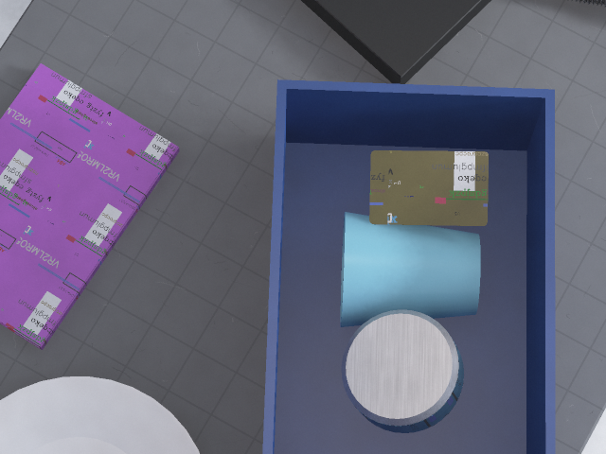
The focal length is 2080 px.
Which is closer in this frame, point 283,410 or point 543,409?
point 543,409

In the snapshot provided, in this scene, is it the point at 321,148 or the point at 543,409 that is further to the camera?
the point at 321,148

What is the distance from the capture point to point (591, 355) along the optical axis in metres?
1.563

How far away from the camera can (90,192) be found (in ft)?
5.202

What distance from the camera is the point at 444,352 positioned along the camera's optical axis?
1473 mm

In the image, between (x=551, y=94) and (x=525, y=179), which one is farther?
(x=525, y=179)

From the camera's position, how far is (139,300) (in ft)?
5.156

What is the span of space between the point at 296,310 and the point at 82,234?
17.3cm

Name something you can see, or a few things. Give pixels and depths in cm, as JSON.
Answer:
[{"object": "card", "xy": [429, 187], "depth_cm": 150.4}, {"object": "cup", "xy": [407, 270], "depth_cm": 149.6}]

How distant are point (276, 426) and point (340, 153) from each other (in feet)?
0.720

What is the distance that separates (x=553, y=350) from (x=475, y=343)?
5.07 inches

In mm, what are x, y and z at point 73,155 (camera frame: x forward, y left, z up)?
(1594, 176, 55)

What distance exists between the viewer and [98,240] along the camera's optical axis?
157.4 centimetres

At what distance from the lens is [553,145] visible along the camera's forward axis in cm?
148.4

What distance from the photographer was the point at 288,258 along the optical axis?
157.9cm

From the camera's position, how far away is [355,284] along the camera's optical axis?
4.896ft

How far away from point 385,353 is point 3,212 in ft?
1.049

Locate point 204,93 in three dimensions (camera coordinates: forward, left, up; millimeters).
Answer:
(1621, 77, 105)
